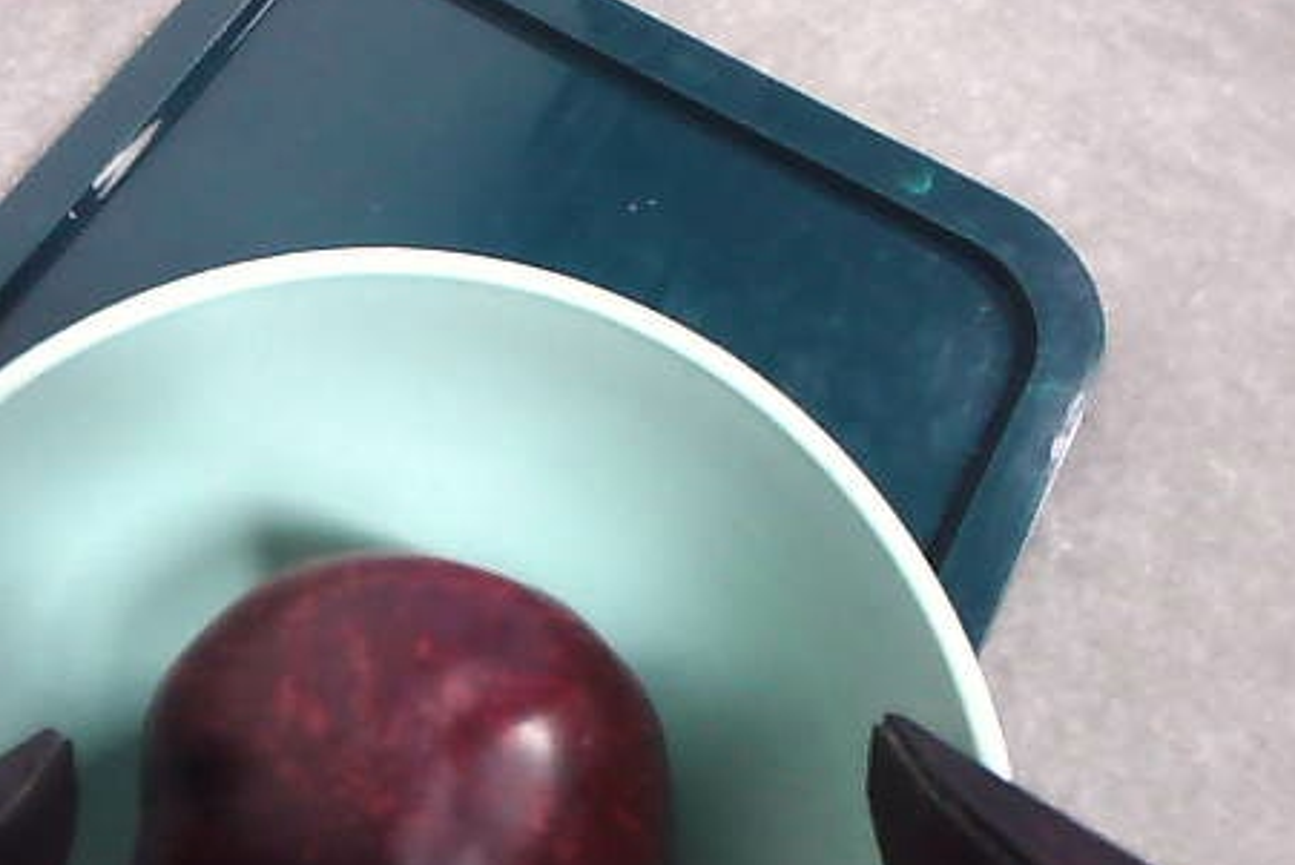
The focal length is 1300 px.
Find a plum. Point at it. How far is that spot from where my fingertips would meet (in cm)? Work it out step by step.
Where the fingertips would meet: pixel (488, 760), depth ~ 12.3 cm
Plum: pixel (403, 843), depth ~ 12.3 cm
Ahead = object depth - fingertip depth = 12.3 - 12.3 = 0.0 cm
Right of the fingertips ~ -0.8 cm
Down from the fingertips ~ 0.8 cm
Total distance = sqrt(ahead**2 + right**2 + down**2) = sqrt(0.0**2 + (-0.8)**2 + 0.8**2) = 1.1 cm
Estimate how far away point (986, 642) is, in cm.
19.9
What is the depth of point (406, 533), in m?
0.177
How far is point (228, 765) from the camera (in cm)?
13.0
